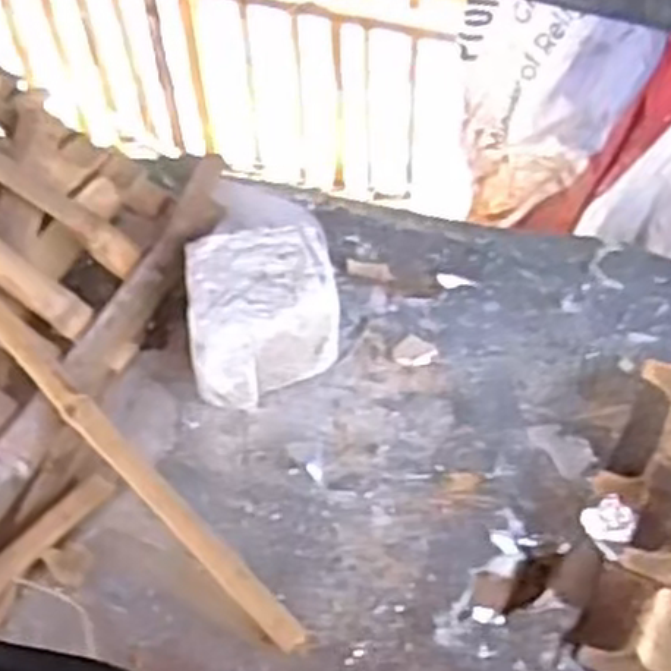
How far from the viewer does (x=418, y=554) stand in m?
0.742

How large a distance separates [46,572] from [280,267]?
286mm

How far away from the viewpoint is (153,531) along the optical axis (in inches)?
29.74

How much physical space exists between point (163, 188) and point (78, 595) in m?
0.426

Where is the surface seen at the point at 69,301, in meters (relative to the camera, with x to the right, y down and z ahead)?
(-0.209, -0.027, 0.829)

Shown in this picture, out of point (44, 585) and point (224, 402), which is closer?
point (44, 585)

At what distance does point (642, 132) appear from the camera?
135.0 centimetres

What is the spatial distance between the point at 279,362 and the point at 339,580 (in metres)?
0.175

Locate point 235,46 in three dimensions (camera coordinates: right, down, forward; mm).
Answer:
(-171, -494, 1812)

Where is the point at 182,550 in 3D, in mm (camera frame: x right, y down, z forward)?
(-104, 146, 724)

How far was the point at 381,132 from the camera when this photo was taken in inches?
72.54

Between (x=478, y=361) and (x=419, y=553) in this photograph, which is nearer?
(x=419, y=553)

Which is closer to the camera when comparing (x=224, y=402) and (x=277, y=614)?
(x=277, y=614)

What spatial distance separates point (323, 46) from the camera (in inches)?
68.87

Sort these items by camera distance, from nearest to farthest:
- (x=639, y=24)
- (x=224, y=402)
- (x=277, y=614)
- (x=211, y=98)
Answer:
(x=277, y=614)
(x=224, y=402)
(x=639, y=24)
(x=211, y=98)

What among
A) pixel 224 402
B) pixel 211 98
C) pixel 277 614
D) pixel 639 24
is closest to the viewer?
pixel 277 614

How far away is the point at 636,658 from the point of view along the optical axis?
2.208 feet

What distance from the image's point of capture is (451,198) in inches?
72.69

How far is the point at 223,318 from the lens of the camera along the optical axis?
0.797 meters

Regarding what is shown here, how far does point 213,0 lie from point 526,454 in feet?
3.906

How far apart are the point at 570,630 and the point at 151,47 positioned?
145.2 cm

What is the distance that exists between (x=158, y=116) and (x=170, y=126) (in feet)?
0.100

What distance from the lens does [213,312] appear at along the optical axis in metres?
0.802
